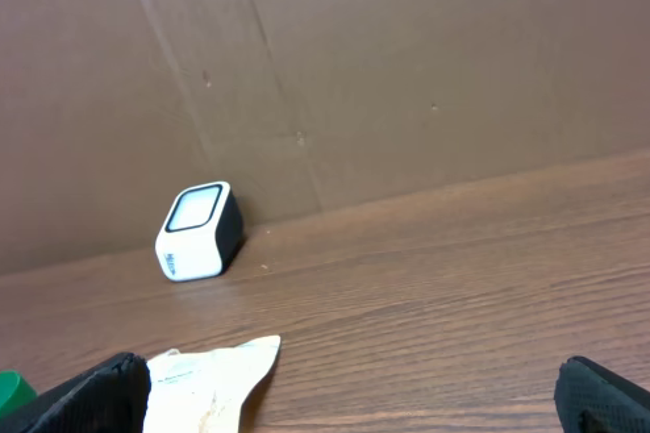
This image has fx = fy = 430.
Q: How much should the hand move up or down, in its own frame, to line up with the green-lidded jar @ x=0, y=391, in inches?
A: The gripper should go 6.5 in down.
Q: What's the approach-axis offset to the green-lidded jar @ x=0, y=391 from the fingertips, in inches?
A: 5.9 in forward.
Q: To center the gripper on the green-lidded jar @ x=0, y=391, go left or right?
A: That's left.
